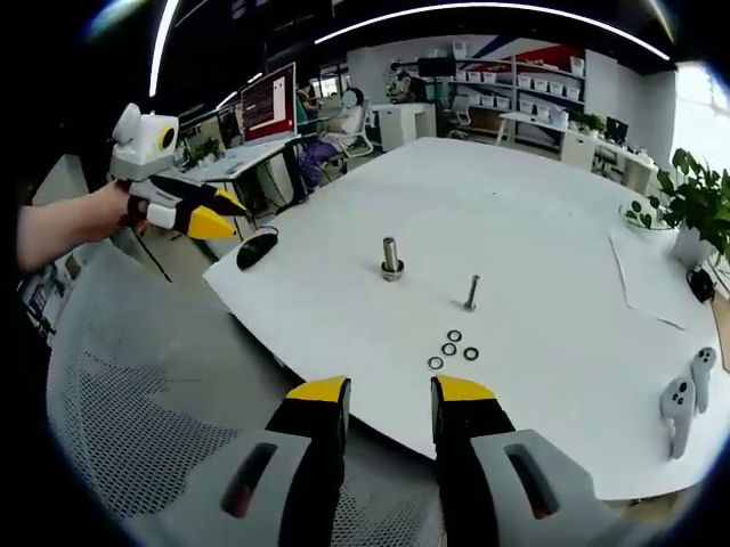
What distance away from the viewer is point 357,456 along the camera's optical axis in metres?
0.199

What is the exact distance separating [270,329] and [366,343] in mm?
152

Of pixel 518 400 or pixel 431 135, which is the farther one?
pixel 431 135

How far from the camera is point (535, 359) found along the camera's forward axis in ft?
0.794

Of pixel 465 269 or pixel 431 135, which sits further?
pixel 431 135

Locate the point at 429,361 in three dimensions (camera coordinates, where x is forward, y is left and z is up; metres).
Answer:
(0.268, -0.056, -0.105)

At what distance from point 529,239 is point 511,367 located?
0.919 feet

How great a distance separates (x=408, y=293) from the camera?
13.88 inches

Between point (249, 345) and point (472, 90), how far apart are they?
5.762m

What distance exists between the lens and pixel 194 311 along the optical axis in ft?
1.284

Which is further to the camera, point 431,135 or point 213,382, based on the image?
point 431,135

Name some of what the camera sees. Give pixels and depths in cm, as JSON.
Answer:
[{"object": "black mouse", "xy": [257, 248], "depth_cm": 47.3}, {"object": "stud", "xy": [391, 258], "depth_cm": 35.4}, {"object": "desk", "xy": [399, 124], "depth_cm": 306.8}, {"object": "table", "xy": [548, 228], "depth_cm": 43.1}]

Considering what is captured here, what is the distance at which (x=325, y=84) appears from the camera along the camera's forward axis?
4.338 meters

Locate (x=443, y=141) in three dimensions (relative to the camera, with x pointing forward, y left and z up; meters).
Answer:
(1.020, -0.296, 0.633)

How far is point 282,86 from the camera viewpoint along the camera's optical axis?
53.1 cm

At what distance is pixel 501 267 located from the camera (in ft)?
1.201

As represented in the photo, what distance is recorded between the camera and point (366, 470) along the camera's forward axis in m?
0.186

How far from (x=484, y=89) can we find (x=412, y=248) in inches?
214.66
